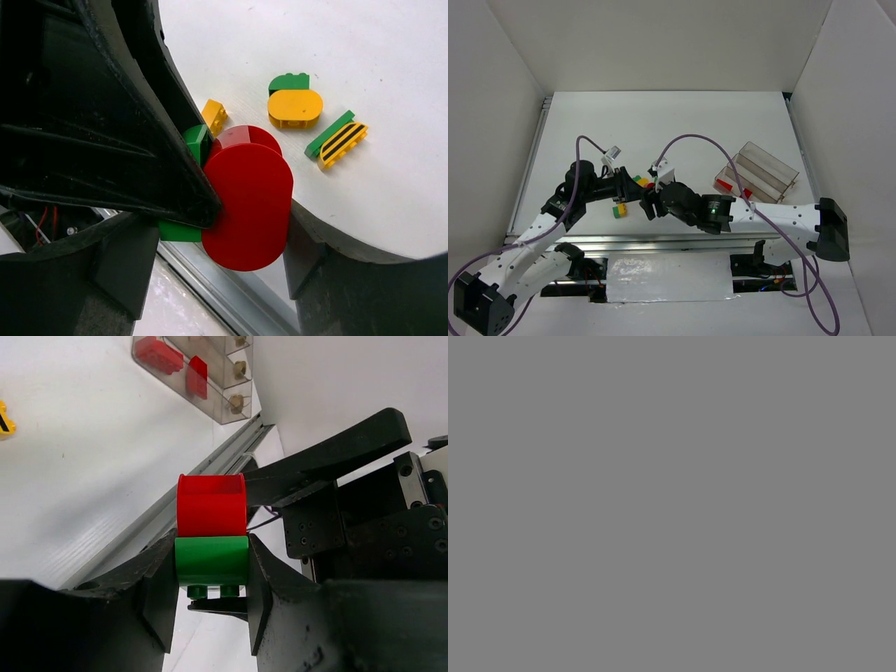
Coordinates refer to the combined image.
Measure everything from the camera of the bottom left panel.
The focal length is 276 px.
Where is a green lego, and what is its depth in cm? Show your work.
Position in the image: (211, 554)
Edge pixels: (211, 537), (212, 585)
Apparent size = sqrt((212 - 211)^2 + (585 - 537)^2) = 48 px
Real size ≈ 2.2 cm
Depth = focal length * real size / apparent size = 276 * 2.2 / 48 = 12.7 cm
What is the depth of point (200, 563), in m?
0.120
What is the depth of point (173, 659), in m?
0.405
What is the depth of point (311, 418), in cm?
72.5
